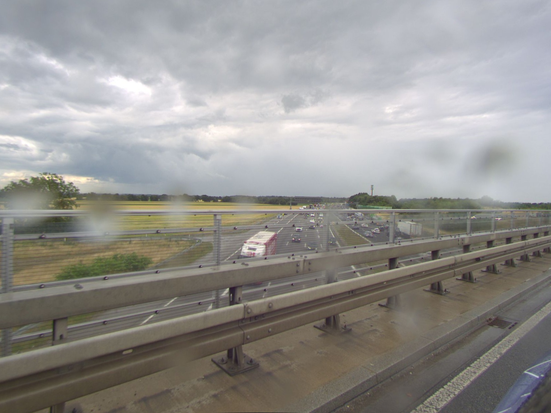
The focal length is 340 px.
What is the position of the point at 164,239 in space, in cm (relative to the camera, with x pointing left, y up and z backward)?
(2283, -645, -6908)

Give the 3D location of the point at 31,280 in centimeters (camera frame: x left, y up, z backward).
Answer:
(2526, -736, -3437)

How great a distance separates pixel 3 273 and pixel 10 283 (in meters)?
13.6

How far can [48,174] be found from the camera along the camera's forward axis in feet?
228

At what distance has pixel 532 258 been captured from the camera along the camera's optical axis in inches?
362

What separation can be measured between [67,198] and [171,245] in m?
25.9

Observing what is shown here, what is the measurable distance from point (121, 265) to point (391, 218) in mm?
36444

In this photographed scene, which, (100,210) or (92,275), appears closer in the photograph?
(100,210)

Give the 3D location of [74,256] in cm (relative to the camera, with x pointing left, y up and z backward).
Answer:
(3241, -773, -5366)

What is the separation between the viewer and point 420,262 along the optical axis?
25.3 feet

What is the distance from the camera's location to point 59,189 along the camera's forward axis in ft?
231

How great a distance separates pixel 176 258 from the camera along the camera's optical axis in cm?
5015

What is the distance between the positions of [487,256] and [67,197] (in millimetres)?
84489

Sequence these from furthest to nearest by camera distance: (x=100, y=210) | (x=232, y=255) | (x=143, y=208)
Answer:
(x=232, y=255) > (x=143, y=208) > (x=100, y=210)

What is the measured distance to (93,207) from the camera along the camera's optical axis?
2.98 m

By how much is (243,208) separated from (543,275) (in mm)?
6678

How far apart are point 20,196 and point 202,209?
266 ft

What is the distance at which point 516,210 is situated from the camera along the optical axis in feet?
39.5

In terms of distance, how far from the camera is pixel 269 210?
4.47 metres

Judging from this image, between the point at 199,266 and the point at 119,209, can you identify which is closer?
the point at 119,209

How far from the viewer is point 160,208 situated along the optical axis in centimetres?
354

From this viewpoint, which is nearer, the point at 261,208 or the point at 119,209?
the point at 119,209

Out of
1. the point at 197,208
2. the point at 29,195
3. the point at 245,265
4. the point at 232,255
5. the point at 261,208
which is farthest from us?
the point at 29,195
